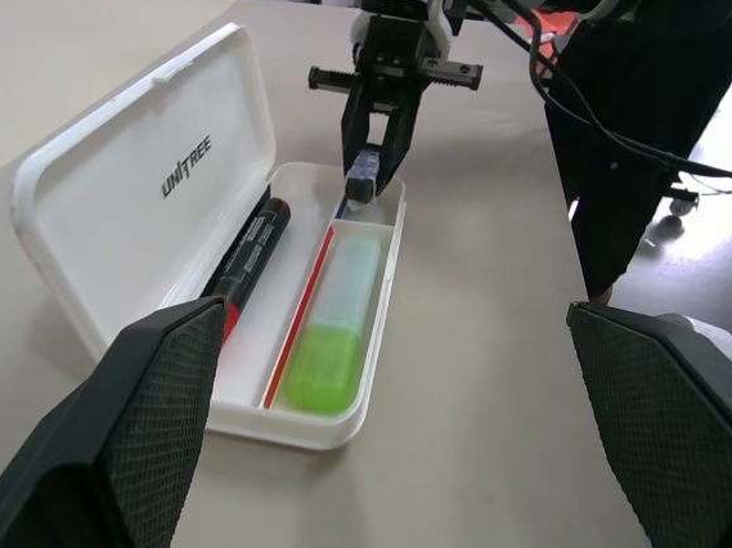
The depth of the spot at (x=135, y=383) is 6.5 cm.
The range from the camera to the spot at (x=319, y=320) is 23.0 cm.
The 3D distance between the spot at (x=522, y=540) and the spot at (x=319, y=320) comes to 11.9 cm.
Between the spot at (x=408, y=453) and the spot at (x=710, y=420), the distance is 15.0 cm.
